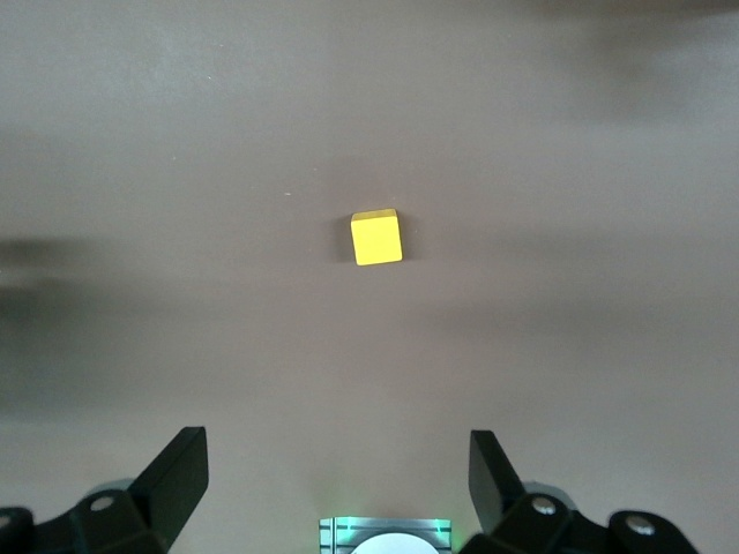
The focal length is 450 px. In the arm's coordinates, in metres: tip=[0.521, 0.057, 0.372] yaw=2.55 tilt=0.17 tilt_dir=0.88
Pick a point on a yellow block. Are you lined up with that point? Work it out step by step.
Yellow block: pixel (375, 231)
Spot straight below the gripper: (363, 247)
Error right in the image ~ 0.014 m
Error up in the image ~ 0.018 m
Image right, in the arm's axes = (cos(yaw), sin(yaw)) = (cos(2.55), sin(2.55)) = (-0.830, 0.558)
Image up, in the arm's axes = (-sin(yaw), cos(yaw)) = (-0.558, -0.830)
Move = error right * image right + error up * image up = 0.014 * (-0.830, 0.558) + 0.018 * (-0.558, -0.830) = (-0.022, -0.007) m
Goal = tip + move = (0.521, 0.057) + (-0.022, -0.007) = (0.499, 0.050) m
Distance to move = sqrt((-0.022)**2 + (-0.007)**2) = 0.023 m
Lined up (within 0.02 m)? 0.023 >= 0.02, so no
